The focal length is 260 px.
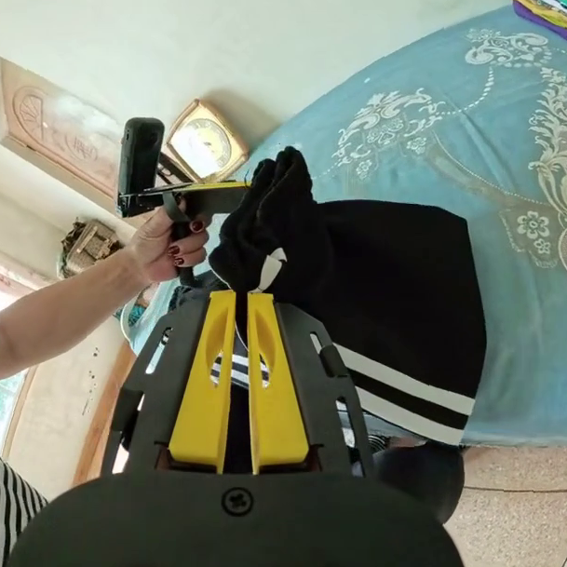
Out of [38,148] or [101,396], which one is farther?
[101,396]

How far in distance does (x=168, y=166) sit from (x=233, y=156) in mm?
499

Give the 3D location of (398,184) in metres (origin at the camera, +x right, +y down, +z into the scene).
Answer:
(0.193, -0.160, 0.397)

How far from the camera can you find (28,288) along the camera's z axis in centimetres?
196.9

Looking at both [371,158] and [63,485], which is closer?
[371,158]

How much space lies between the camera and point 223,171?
1.199 meters

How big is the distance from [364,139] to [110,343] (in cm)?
330.2

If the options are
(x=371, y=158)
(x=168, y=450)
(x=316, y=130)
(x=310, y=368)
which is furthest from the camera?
(x=316, y=130)

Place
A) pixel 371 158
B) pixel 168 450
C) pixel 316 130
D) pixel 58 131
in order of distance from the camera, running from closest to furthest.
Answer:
pixel 168 450 → pixel 371 158 → pixel 316 130 → pixel 58 131

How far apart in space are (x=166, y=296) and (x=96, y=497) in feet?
3.164

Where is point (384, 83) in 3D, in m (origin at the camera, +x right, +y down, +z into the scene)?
(0.311, -0.562, 0.598)

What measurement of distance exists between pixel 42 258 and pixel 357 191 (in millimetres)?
3340

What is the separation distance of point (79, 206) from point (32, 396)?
7.395 feet

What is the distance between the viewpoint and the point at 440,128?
0.383m

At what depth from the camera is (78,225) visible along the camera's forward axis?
200.4 centimetres

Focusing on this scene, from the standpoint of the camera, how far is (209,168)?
123.2 cm

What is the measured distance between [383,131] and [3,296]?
3.583 meters

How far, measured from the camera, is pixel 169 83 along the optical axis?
0.898 metres

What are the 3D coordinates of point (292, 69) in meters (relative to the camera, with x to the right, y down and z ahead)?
(0.070, -0.803, 0.803)

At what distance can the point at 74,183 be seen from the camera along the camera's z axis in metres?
1.690

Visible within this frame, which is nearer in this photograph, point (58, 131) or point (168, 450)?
point (168, 450)

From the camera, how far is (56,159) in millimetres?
1509

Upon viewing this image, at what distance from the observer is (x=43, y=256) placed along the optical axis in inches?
85.01
